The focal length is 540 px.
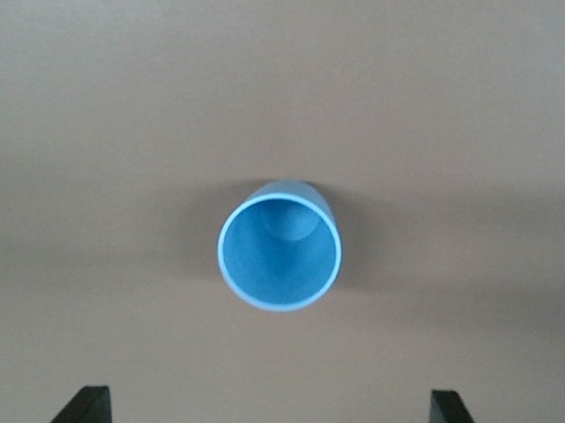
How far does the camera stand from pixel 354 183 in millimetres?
435

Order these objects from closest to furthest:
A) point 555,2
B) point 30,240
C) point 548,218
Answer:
point 555,2 → point 548,218 → point 30,240

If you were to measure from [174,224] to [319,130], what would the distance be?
0.145 m

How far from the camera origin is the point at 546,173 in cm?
41.9

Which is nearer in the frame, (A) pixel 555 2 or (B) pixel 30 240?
(A) pixel 555 2

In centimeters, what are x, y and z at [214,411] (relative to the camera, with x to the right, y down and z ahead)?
(-6.2, 18.5, 50.5)

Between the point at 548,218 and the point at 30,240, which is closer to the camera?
the point at 548,218

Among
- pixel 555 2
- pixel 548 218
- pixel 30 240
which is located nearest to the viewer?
pixel 555 2

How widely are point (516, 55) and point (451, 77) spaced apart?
5.1cm

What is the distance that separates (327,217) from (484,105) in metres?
0.167

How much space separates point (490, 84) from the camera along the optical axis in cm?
40.4

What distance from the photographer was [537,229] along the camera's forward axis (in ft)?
1.414

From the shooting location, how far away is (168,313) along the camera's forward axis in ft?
1.582

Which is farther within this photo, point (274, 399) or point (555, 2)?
point (274, 399)

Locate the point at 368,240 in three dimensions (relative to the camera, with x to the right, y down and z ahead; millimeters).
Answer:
(72, 24, 447)

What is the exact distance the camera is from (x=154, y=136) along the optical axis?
44.0 cm

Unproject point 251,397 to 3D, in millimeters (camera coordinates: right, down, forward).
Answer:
(-28, 170, 498)

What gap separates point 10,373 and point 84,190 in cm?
19.8

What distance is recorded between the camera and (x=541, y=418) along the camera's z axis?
0.477 meters

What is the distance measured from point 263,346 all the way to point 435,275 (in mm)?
163

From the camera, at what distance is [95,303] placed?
0.486 metres

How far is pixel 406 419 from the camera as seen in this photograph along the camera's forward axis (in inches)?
19.28

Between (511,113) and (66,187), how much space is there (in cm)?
36.4
